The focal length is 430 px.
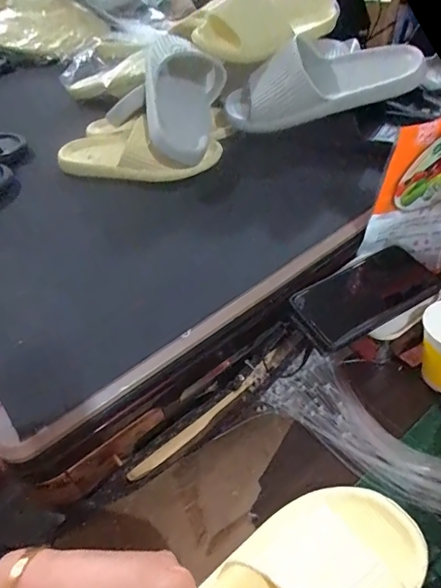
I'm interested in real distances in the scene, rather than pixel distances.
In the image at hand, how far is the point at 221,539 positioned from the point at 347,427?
0.163m

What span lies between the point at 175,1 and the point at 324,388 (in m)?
1.170

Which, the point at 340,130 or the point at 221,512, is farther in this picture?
the point at 340,130

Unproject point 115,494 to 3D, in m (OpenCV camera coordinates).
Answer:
(-0.100, 0.191, 0.407)

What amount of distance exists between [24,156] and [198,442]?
1.868ft

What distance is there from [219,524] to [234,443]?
0.079 m

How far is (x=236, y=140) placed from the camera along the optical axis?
0.677 metres

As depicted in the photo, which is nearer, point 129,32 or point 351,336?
point 351,336

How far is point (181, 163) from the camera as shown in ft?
2.015

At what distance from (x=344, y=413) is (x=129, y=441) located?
225 millimetres

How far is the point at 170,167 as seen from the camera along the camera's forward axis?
616 mm

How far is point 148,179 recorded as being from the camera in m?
0.629

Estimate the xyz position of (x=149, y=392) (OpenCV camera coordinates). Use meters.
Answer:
(-0.068, 0.094, 0.410)

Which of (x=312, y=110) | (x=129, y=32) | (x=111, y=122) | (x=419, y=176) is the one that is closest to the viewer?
(x=419, y=176)

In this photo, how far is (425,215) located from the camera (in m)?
0.524

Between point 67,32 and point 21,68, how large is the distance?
0.209m

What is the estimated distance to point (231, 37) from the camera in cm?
64.9

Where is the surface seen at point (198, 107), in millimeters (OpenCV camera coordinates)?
(-29, -252, 575)

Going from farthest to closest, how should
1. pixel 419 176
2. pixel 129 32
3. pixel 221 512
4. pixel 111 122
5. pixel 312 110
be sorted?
1. pixel 129 32
2. pixel 111 122
3. pixel 312 110
4. pixel 419 176
5. pixel 221 512

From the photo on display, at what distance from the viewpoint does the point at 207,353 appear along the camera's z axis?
44.1 cm

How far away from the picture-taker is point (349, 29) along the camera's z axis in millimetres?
1292

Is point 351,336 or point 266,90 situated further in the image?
point 266,90

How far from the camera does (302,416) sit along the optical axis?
0.451 meters
